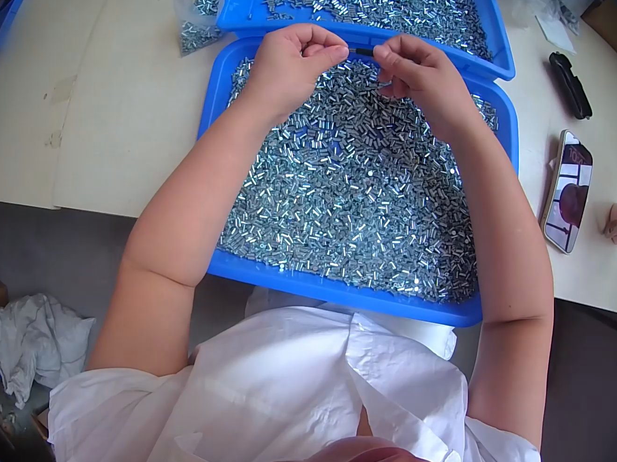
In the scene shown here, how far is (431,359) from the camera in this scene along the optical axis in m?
0.249

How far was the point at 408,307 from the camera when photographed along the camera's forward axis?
308 mm

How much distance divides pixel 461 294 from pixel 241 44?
40.6 cm

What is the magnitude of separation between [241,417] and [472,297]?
11.43 inches

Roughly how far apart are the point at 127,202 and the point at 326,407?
1.227 feet

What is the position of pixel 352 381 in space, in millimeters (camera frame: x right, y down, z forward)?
(40, 118, 208)

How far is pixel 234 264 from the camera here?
1.093 ft

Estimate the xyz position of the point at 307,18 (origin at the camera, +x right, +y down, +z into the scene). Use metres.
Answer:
(0.015, -0.292, 0.317)

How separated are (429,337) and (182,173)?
424 mm

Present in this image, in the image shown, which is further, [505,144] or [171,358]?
[505,144]

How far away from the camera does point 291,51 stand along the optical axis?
0.219 m

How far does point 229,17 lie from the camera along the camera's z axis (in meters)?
0.309

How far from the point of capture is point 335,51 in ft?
0.766

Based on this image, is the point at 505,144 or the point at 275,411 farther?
the point at 505,144

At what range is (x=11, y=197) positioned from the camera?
39.6cm

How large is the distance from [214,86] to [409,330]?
42.8cm

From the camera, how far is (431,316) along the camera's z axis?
0.303 m

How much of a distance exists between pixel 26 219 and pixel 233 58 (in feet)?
6.426

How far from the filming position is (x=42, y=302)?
116.4 centimetres

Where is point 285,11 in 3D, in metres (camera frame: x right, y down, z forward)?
(-0.014, -0.311, 0.320)
